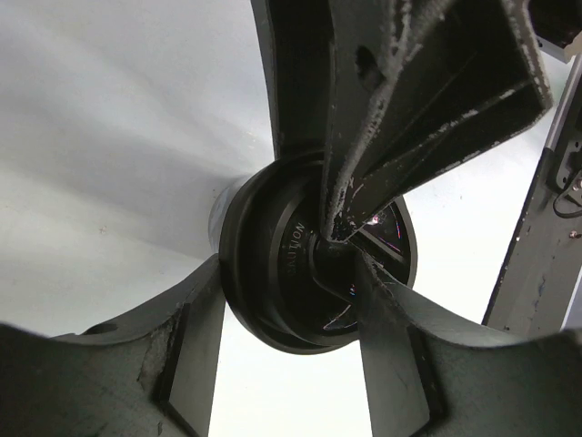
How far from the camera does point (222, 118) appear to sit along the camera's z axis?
0.710 feet

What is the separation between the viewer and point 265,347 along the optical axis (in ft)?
0.798

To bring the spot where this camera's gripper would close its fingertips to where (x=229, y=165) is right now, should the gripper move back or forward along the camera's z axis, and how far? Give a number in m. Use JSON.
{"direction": "forward", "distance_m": 0.072}

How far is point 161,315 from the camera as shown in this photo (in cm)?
8.4

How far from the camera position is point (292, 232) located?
129mm

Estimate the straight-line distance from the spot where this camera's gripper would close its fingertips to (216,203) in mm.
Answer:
89

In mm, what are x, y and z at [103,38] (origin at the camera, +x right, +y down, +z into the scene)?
(-101, -96, 186)

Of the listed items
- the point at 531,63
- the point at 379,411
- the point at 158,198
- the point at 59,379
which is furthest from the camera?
the point at 158,198

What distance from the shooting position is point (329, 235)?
0.417 feet

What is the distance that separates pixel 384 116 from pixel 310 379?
22.9 cm

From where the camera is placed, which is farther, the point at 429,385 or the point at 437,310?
the point at 437,310

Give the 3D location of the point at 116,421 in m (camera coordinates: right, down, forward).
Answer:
(-0.030, 0.034, 0.060)

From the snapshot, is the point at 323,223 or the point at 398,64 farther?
the point at 323,223

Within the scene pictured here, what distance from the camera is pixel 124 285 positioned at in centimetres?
20.2

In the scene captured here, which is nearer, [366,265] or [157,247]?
[366,265]

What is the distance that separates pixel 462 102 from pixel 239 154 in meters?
0.158

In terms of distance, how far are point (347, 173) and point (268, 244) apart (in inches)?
1.62

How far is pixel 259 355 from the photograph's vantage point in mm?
242

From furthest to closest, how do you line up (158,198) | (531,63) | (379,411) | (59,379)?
(158,198) > (379,411) > (531,63) > (59,379)

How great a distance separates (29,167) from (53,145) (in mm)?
16

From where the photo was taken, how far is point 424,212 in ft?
0.964

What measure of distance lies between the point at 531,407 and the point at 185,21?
0.751ft

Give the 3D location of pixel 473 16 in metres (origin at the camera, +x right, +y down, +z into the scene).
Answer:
(0.035, -0.040, 0.069)

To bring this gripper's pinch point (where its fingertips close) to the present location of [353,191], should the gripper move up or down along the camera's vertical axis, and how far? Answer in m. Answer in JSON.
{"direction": "up", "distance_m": 0.027}

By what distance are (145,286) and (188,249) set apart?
3.2 cm

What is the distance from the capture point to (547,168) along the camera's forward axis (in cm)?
35.6

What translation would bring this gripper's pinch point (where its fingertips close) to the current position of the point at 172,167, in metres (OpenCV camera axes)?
(-0.069, -0.049, 0.057)
